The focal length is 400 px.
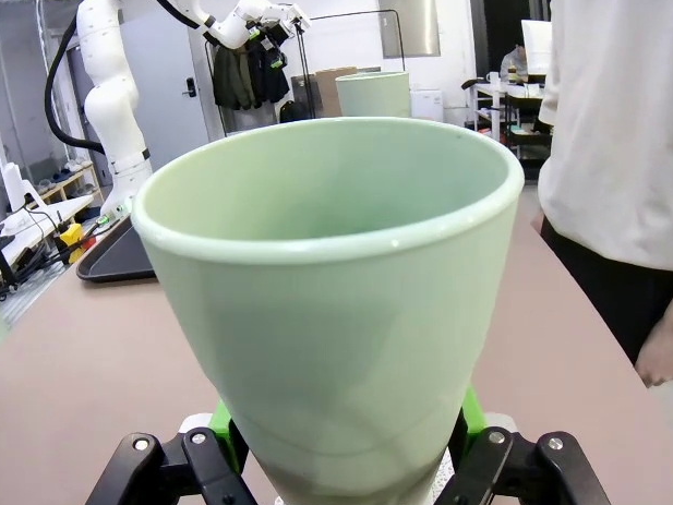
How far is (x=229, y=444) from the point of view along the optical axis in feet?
0.323

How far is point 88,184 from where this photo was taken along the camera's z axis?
3.137m

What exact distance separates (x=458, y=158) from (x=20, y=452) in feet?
1.095

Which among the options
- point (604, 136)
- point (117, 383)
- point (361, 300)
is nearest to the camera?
point (361, 300)

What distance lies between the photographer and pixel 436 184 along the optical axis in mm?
104

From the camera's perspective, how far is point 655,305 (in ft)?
1.289

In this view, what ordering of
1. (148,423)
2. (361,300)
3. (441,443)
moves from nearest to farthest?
(361,300), (441,443), (148,423)

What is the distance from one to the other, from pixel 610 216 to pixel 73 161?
3.887m

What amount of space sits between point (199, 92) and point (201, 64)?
1.010ft

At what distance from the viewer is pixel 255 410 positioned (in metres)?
0.073

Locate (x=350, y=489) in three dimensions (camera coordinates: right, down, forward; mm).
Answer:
(4, 61, 89)

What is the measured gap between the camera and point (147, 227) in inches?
2.35

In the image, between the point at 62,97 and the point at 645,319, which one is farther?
the point at 62,97

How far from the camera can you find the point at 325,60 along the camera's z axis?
3848 mm

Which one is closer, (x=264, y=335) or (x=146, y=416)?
(x=264, y=335)

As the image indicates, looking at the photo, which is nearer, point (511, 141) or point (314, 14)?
point (511, 141)

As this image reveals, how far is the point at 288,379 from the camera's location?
6.4cm

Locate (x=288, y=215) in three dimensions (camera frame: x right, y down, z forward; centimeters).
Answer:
(-1.5, -1.1, 12.0)

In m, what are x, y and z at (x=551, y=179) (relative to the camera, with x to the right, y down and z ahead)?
(0.324, -0.113, 0.532)

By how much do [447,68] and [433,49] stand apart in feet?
0.848

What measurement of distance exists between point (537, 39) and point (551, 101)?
2379 mm

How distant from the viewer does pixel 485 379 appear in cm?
22.4

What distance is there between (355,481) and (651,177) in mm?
471
